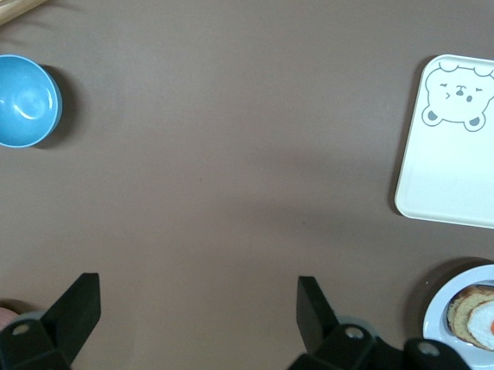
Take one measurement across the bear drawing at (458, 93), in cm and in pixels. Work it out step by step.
Real size ~ 8.6 cm
Endpoints: (455, 122), (462, 67)
Size in the image = sqrt((462 - 455)**2 + (122 - 67)**2) = 55 px
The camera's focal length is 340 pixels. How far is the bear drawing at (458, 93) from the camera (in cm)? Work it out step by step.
Depth = focal length * real size / size in the image = 340 * 8.6 / 55 = 53.2 cm
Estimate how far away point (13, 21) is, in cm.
51.7
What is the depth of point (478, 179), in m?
0.550
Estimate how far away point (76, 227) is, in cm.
56.8
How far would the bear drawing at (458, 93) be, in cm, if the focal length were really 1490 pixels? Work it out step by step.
Depth = focal length * real size / size in the image = 1490 * 8.6 / 55 = 233.0 cm
